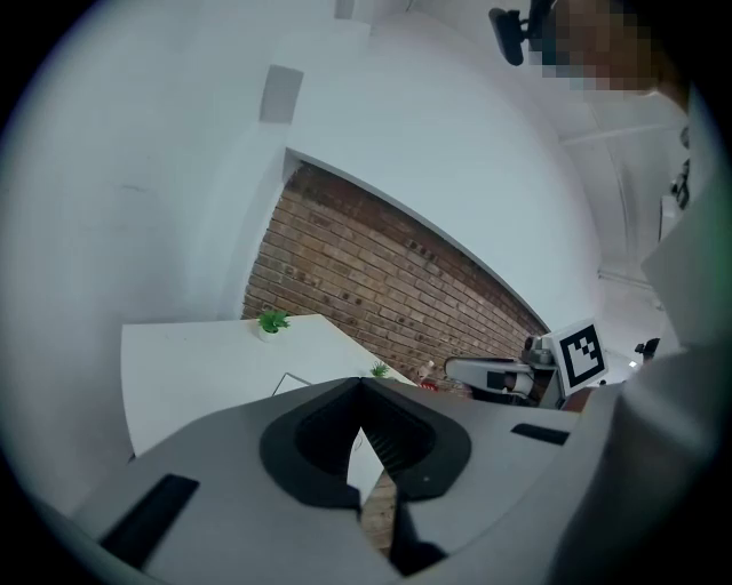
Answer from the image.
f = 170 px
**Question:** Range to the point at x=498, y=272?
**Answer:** 0.896 m

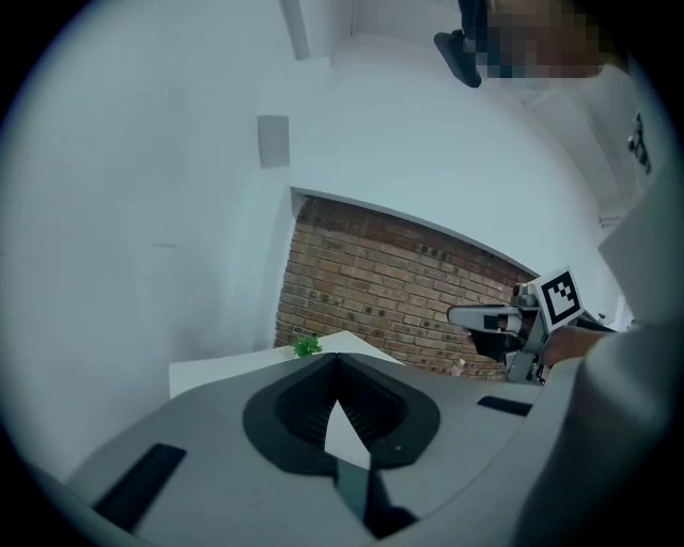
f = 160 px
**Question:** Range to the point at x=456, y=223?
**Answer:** 0.683 m

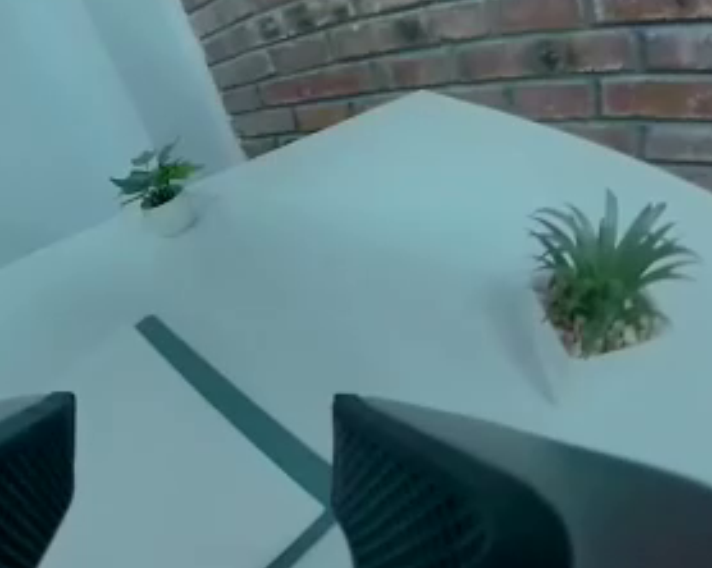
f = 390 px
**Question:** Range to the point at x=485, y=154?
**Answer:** 0.382 m

